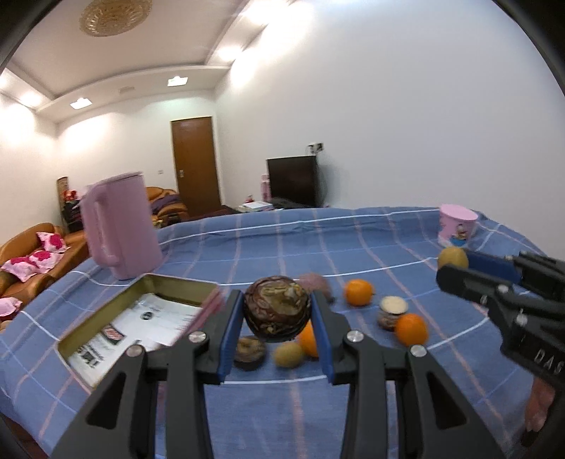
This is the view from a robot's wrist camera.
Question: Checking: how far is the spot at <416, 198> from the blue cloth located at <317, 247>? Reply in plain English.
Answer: 100.5 cm

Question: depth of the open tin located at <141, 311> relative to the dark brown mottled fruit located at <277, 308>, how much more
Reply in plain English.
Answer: Looks like 16.4 cm.

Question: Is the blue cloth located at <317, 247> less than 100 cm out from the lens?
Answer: yes

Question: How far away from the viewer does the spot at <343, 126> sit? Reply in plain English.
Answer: It's about 139.5 cm away.

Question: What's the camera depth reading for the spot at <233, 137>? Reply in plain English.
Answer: Somewhere near 330.0 cm.

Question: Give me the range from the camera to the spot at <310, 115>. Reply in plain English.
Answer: The camera is 165.1 cm from the spot at <310, 115>.

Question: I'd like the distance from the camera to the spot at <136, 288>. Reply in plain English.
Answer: Maybe 27.4 cm.

